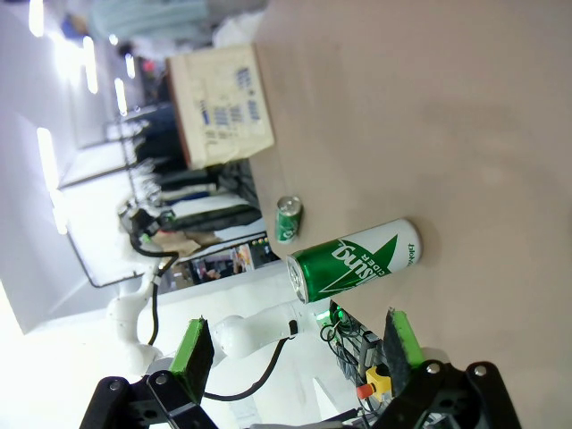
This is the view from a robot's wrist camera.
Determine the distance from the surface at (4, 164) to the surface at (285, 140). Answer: Approx. 2.59m.
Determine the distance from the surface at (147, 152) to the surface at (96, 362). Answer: Approx. 1.32m.
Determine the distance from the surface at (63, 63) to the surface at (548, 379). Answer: Approx. 4.47m.
